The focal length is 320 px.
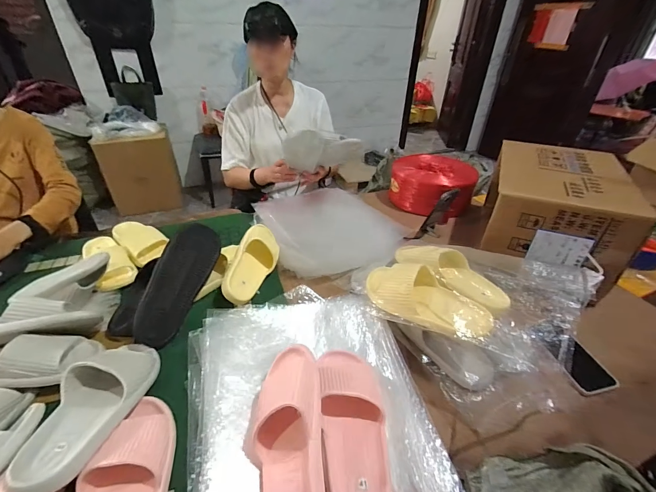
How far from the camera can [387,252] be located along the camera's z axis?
96.9 cm

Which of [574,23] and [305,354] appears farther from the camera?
[574,23]

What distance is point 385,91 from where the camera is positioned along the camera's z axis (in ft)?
8.128

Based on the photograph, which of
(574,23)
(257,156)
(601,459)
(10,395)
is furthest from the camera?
(574,23)

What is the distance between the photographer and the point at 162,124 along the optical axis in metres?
2.131

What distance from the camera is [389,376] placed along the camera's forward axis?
546 mm

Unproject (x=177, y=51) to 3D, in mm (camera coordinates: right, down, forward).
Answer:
(-932, -1206, 1995)

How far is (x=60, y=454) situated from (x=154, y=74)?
2199 mm

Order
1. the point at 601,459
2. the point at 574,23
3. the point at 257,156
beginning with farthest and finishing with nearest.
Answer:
the point at 574,23, the point at 257,156, the point at 601,459

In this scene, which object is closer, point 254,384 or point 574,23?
point 254,384

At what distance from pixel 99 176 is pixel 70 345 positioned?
189.4 centimetres

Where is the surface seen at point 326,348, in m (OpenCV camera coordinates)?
(-0.003, 0.192, 0.600)

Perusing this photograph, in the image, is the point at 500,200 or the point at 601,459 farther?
the point at 500,200

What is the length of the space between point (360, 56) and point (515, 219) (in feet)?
6.985

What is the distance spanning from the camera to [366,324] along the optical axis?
24.52 inches

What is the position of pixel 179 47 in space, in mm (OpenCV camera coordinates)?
(-916, -1224, 1990)

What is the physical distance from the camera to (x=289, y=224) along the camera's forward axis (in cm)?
117.9

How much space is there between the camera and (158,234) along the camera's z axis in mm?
874

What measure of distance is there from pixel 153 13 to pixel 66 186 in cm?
145.9

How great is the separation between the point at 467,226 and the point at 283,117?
0.766 meters

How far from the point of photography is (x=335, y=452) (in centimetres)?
43.6

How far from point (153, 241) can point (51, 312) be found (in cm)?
28.8

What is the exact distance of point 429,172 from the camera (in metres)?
1.053
